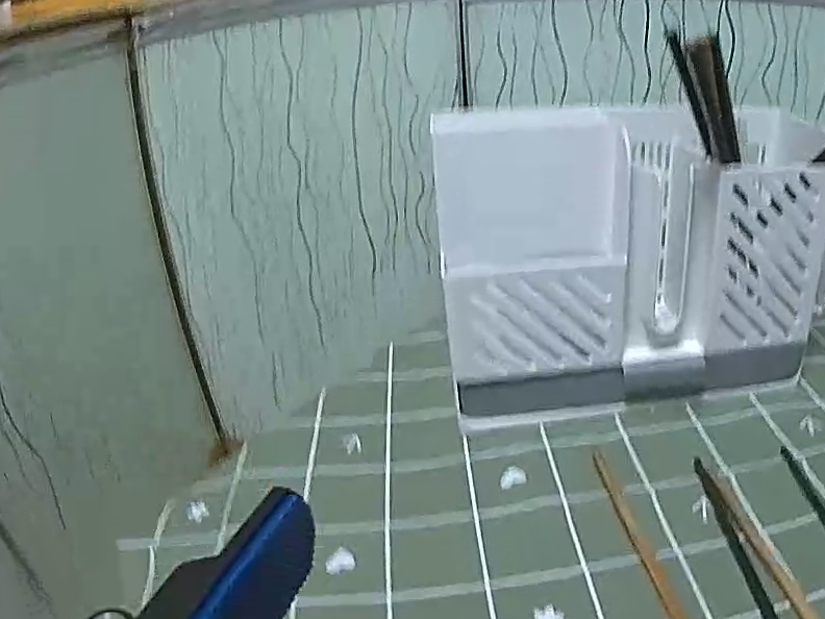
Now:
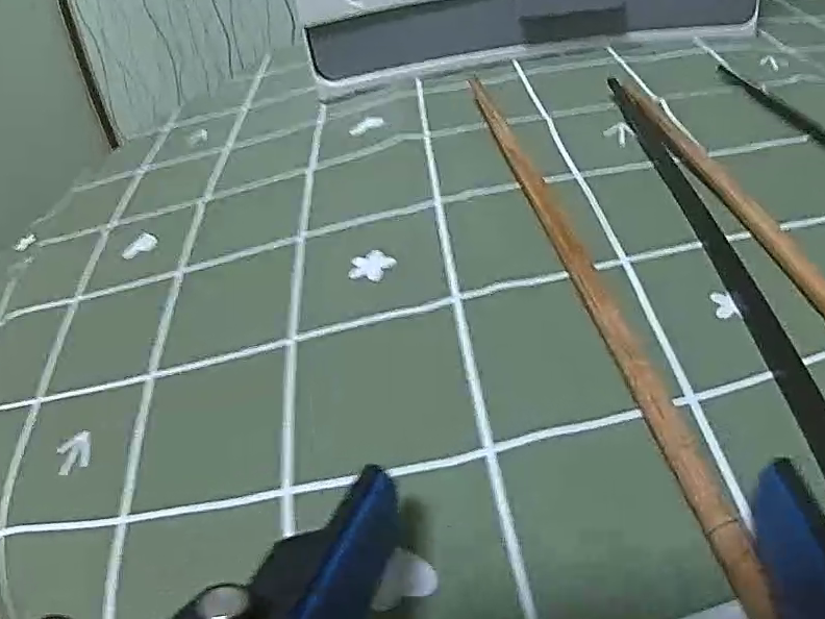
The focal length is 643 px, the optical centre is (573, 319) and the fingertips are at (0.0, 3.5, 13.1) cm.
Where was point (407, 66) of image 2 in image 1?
[532, 413]
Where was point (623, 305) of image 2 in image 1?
out of view
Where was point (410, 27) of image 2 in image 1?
[539, 389]
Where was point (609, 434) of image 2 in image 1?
out of view
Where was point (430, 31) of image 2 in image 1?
[554, 392]
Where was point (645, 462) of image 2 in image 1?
out of view
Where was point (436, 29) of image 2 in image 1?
[560, 391]
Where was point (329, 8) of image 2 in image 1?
[480, 372]
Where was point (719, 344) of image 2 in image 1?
out of view
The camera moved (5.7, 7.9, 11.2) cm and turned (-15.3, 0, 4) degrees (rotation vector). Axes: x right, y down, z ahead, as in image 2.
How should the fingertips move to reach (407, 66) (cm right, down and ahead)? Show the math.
Match in image 1: (532, 413)
Lens distortion: too large to triangulate
Depth by eye ~ 29.3 cm
Right of the camera ~ -8.2 cm
Down from the camera ~ -12.5 cm
Offset = (right, down, depth) - fingertips = (-8.2, -12.5, 29.3) - (0.0, 3.5, 13.1) = (-8.2, -16.0, 16.2) cm
If I closed now, would that point be between the fingertips? no
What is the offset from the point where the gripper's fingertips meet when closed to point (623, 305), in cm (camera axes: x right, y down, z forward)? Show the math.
Match in image 1: out of view, so can't triangulate
Depth by eye ~ 17.2 cm
Right of the camera = (x - centre x) * depth / focal length = (623 - 573) * 17.2 / 643 = 1.3 cm
Down from the camera = (y - centre y) * depth / focal length = (305 - 319) * 17.2 / 643 = -0.4 cm
Offset = (right, down, depth) - fingertips = (1.3, -0.4, 17.2) - (0.0, 3.5, 13.1) = (1.3, -3.9, 4.1) cm
If I closed now, would that point be between the fingertips? no
